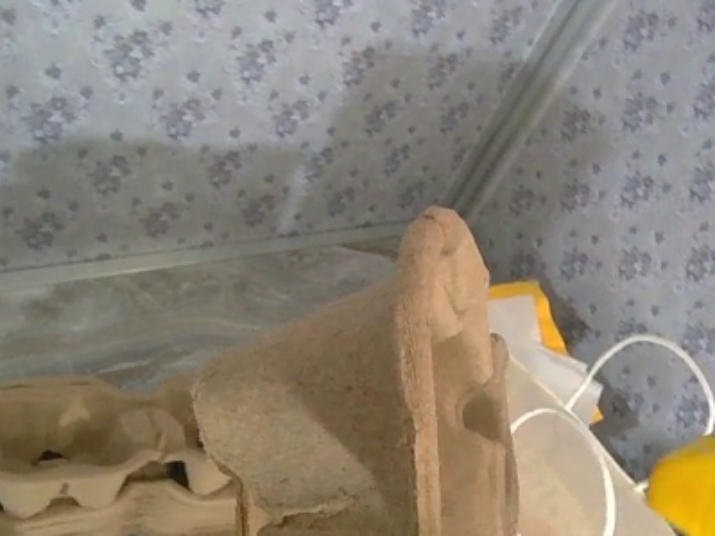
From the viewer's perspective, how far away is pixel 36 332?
2.163ft

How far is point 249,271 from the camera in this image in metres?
0.808

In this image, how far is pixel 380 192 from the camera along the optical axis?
36.52 inches

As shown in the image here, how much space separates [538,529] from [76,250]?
1.801 feet

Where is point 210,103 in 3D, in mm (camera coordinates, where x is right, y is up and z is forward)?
(-136, 153, 684)

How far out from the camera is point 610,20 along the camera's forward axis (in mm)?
802

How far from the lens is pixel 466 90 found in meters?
0.854

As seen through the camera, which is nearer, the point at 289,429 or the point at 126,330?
the point at 289,429

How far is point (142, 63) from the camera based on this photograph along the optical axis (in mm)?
618

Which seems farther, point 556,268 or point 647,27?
point 556,268

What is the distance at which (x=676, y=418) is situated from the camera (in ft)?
2.591

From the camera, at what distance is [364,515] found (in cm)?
11.0

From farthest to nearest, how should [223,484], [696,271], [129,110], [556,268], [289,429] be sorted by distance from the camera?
[556,268], [696,271], [129,110], [223,484], [289,429]

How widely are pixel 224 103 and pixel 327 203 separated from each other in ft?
0.747

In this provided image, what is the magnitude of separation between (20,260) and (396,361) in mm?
705

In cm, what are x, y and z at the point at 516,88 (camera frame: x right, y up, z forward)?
(20.0, 22.3, 88.3)

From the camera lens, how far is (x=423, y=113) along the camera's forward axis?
0.850 meters

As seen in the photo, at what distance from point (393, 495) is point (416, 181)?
33.92 inches

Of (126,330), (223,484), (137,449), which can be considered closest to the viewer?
(137,449)

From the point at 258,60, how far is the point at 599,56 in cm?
40.3

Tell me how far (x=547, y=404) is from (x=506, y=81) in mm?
553

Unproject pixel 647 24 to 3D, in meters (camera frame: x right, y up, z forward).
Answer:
(0.318, 0.266, 0.764)

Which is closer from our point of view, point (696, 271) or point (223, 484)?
point (223, 484)
